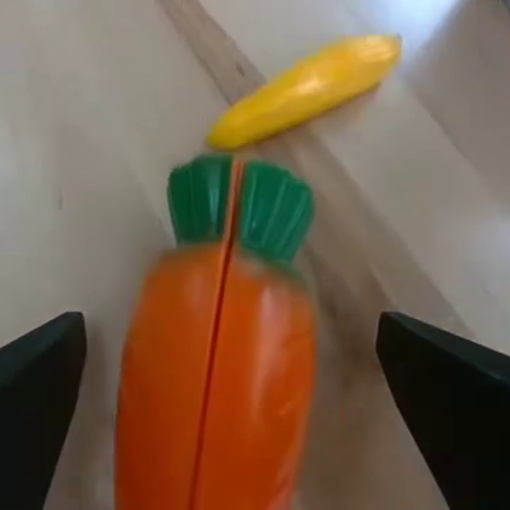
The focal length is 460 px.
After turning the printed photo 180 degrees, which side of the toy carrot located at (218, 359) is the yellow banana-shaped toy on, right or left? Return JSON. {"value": "left"}
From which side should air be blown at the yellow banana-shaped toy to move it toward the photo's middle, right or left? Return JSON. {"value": "right"}
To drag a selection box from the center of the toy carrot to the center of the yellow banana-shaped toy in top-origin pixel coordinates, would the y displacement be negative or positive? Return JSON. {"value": "negative"}
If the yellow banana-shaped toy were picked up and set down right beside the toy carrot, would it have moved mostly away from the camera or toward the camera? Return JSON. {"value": "toward the camera"}
